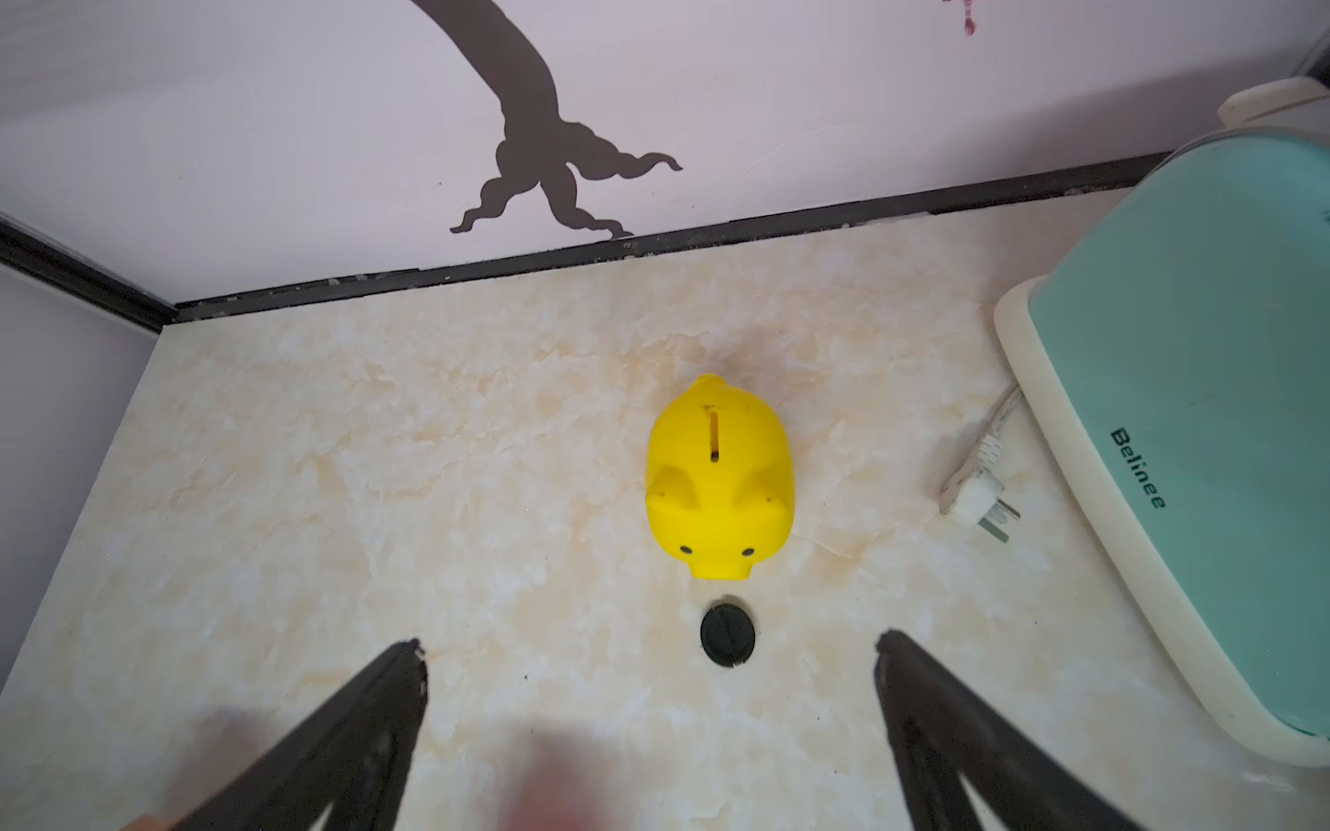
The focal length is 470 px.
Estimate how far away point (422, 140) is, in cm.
41.8
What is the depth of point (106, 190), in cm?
46.0
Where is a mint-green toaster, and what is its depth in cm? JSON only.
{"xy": [1186, 431], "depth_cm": 23.2}
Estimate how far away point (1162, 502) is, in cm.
25.3
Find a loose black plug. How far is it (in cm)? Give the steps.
Position in the image: (728, 632)
Edges: (701, 643), (753, 623)
Size in the image = √((753 − 701)² + (643 − 623)²) = 56 px
Real size ≈ 3.9 cm
Distance = focal length × real size / size in the image = 470 × 3.9 / 56 = 32.7 cm
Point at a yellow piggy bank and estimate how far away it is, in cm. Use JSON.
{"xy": [720, 476], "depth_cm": 26.8}
